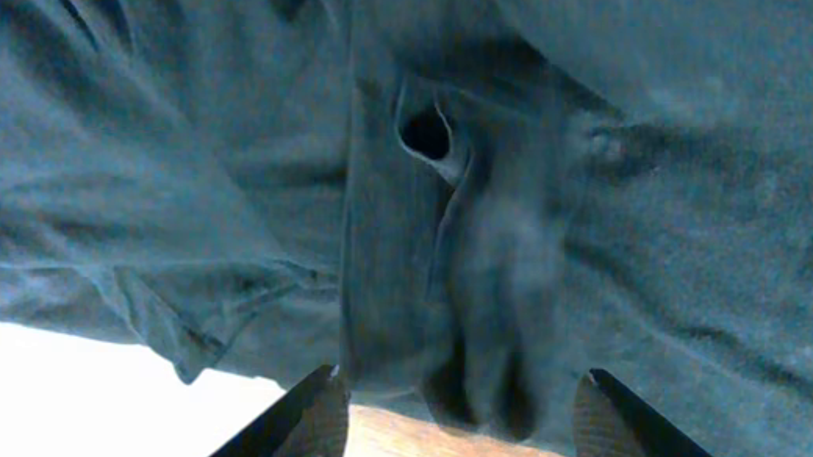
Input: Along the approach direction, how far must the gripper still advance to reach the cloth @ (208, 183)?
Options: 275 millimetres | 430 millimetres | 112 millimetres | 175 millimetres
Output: 112 millimetres
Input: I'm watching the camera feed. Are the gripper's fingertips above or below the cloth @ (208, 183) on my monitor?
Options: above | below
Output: below
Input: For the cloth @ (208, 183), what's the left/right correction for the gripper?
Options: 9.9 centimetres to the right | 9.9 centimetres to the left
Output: 9.9 centimetres to the left
